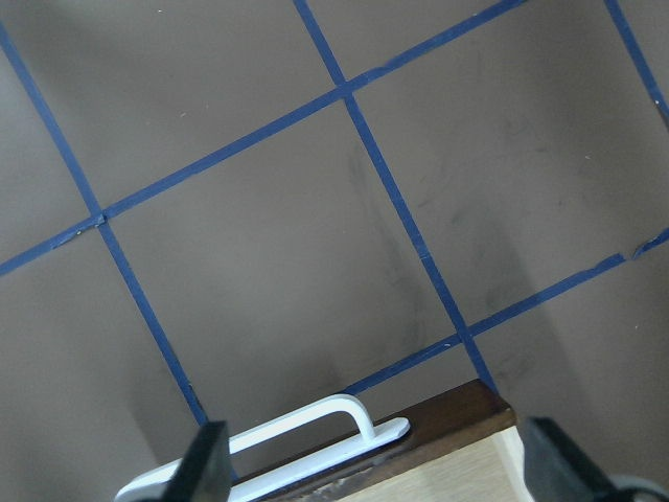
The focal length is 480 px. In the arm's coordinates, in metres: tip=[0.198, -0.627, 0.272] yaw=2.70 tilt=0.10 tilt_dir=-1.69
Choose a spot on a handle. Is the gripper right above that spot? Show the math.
Handle: pixel (289, 421)
Going straight down, the gripper lands at: (361, 317)
Offset right in the picture ≈ -0.047 m
Offset up in the picture ≈ -0.044 m
Picture right, in the arm's axes = (cos(yaw), sin(yaw)) = (cos(2.70), sin(2.70)) = (-0.904, 0.427)
Picture up, in the arm's axes = (-sin(yaw), cos(yaw)) = (-0.427, -0.904)
Move = offset right × picture right + offset up × picture up = -0.047 × (-0.904, 0.427) + (-0.044) × (-0.427, -0.904) = (0.061, 0.020) m
New position = tip + move = (0.198, -0.627) + (0.061, 0.020) = (0.259, -0.607) m
Length of the move = √(0.061² + 0.020²) = 0.064 m
Lined up (within 0.02 m)? 0.064 ≥ 0.02, so no
